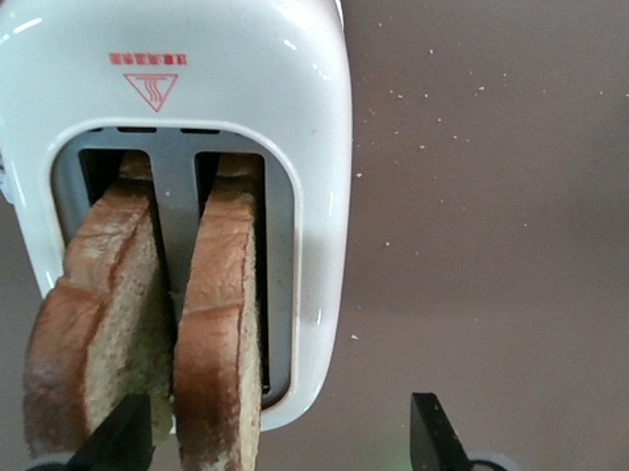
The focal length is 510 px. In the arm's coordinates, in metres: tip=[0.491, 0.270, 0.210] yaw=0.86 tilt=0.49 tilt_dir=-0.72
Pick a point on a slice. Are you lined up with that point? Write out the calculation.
Slice: at (217, 350)
Spot straight below the gripper: (287, 298)
Offset right in the image ≈ -0.017 m
Offset up in the image ≈ 0.030 m (as if seen from straight overhead; perspective puts the point's pixel below the landing spot)
Image right, in the arm's axes = (cos(yaw), sin(yaw)) = (cos(0.86), sin(0.86)) = (0.652, 0.758)
Image up, in the arm's axes = (-sin(yaw), cos(yaw)) = (-0.758, 0.652)
Move = offset right × image right + offset up × image up = -0.017 × (0.652, 0.758) + 0.030 × (-0.758, 0.652) = (-0.034, 0.007) m
Goal = tip + move = (0.491, 0.270) + (-0.034, 0.007) = (0.457, 0.277) m
Distance to move = √((-0.034)² + 0.007²) = 0.035 m
Lined up (within 0.02 m)? 0.035 ≥ 0.02, so no
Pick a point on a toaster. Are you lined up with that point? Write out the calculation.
Toaster: at (196, 53)
Spot straight below the gripper: (287, 298)
Offset right in the image ≈ -0.023 m
Offset up in the image ≈ 0.099 m
Image right, in the arm's axes = (cos(yaw), sin(yaw)) = (cos(0.86), sin(0.86)) = (0.652, 0.758)
Image up, in the arm's axes = (-sin(yaw), cos(yaw)) = (-0.758, 0.652)
Move = offset right × image right + offset up × image up = -0.023 × (0.652, 0.758) + 0.099 × (-0.758, 0.652) = (-0.090, 0.047) m
Goal = tip + move = (0.491, 0.270) + (-0.090, 0.047) = (0.401, 0.317) m
Distance to move = √((-0.090)² + 0.047²) = 0.102 m
Lined up (within 0.02 m)? 0.102 ≥ 0.02, so no
